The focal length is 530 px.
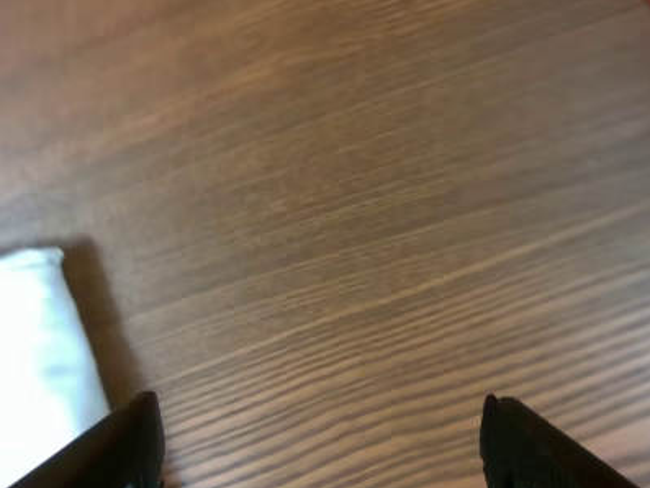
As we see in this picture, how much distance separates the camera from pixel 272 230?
0.268m

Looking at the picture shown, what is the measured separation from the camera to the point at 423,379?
27.3cm

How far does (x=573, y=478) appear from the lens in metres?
0.064

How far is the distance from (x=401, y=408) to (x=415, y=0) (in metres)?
0.204

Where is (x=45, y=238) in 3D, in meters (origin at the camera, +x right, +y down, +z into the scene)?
(-0.144, -0.003, 0.275)

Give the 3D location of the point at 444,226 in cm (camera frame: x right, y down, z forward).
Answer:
(6.0, -0.9, 26.4)

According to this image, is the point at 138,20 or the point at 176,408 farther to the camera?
the point at 176,408

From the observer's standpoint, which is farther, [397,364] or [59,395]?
[397,364]

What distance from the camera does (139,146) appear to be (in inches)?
10.51

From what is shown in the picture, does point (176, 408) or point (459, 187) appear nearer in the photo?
point (459, 187)

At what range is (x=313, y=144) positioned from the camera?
26.2cm

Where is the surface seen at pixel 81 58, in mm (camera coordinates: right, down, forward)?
(-122, -93, 263)

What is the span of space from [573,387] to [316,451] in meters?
0.136

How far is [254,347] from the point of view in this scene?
0.276 meters

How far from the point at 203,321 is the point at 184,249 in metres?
0.038

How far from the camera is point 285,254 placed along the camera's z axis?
269 mm

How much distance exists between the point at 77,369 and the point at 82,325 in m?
0.037

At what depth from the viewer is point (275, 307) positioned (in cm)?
27.3

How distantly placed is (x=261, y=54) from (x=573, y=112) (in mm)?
156

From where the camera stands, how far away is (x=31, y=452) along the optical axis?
243 millimetres
